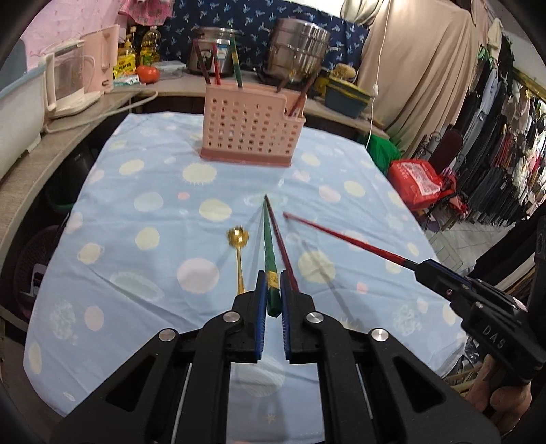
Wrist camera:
Query: Does the gap between the lens and point (301, 135) exceed 300 mm?
Result: Yes
Query: Roughly how far is point (387, 140) from point (201, 197) in the actual scene? A rough figure will do.
Result: 1114 mm
Query: How far would I have to move to get from point (170, 332) to point (370, 338) in a straight line? A rough figure will do.
Result: 75 mm
Query: Judge whether point (144, 168) lies more than 220 mm away from the camera.
Result: Yes
Query: Point (170, 332) closer than 40 mm to the lens?
Result: No
Query: whats closer to the camera point (201, 197) or point (387, 140)
Result: Point (201, 197)
Query: How far away does point (370, 338) sit from the point where this was shot? A rough figure will do.
Result: 62 mm
Query: What's the as-the-crow-flies distance from point (284, 201) to point (301, 135)? A rough figure will do.
Result: 303 mm
